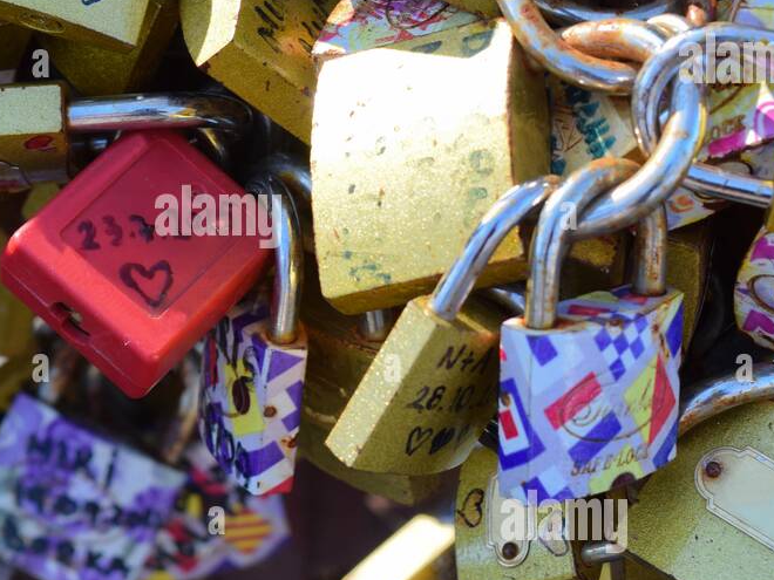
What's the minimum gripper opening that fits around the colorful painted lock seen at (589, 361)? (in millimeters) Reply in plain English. It measures about 35 millimetres.
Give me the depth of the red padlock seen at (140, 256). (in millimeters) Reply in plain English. Roughly 520 millimetres from the viewpoint.
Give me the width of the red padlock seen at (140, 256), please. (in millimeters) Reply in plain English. Somewhere near 44 millimetres.
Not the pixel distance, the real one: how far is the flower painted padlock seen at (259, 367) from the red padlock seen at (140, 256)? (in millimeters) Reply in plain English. The distance is about 37 millimetres.
